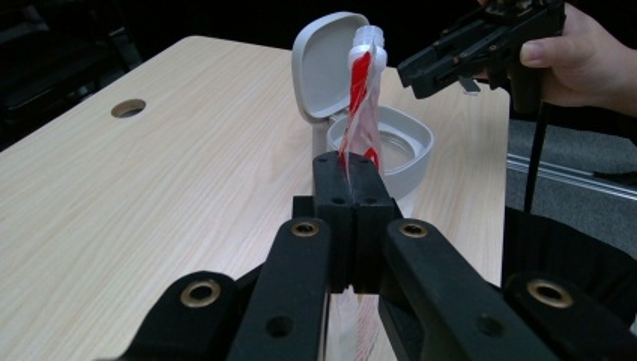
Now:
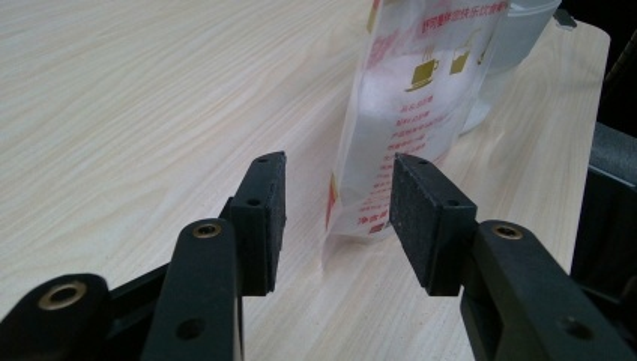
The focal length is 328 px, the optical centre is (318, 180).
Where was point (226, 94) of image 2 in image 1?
[190, 244]
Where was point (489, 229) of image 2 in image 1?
on the gripper
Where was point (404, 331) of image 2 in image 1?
out of view
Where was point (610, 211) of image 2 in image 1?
[541, 254]
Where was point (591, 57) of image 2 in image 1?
[495, 121]
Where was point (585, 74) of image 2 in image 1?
[492, 140]
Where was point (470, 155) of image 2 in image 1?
hidden
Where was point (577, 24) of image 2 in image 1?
[481, 88]
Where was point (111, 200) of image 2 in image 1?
out of view
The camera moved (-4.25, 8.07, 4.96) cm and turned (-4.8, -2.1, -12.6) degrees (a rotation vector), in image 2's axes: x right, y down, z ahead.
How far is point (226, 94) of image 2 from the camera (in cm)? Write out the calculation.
Match in image 1: (190, 244)
Lens distortion: small
Corrected for the turn = (190, 244) rotated by (4.8, 2.1, 12.6) degrees = (197, 188)
Shift in y = 188 - 94 = 94 px
Pixels from centre = 188 - 180 = 8 px
Depth = (focal length * move down - pixels from centre * move ahead) / shift = (328 * 8.07 - 8 * 4.96) / 94 = (2646.96 - 39.68) / 94 = 2607.28 / 94 = 27.7 cm
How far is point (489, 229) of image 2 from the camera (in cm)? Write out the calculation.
Match in image 1: it moves with the camera, so can't triangulate
Estimated depth ≈ 7.0 cm
